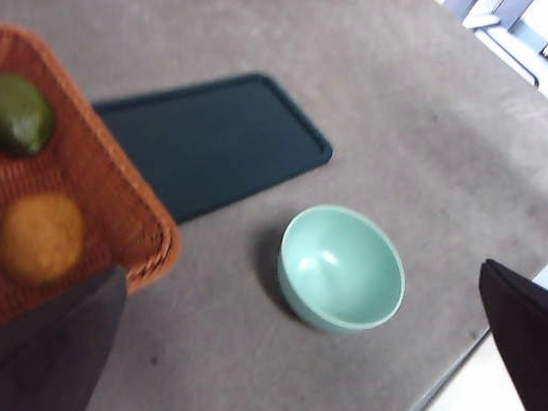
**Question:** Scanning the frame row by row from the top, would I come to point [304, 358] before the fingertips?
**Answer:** no

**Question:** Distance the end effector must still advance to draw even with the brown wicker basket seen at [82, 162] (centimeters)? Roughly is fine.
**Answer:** ~28 cm

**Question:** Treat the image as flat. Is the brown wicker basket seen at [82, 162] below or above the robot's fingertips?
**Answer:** above

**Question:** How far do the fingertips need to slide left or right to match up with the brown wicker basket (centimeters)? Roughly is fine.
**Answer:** left by 19 cm

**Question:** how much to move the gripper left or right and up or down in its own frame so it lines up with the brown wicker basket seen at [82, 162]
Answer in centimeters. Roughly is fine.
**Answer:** left by 19 cm / down by 7 cm

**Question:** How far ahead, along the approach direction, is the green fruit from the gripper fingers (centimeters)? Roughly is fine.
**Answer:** ~27 cm

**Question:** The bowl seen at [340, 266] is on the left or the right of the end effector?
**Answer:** right

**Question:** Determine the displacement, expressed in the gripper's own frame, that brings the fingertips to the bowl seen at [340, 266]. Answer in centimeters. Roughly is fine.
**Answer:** right by 3 cm / down by 20 cm / forward by 31 cm

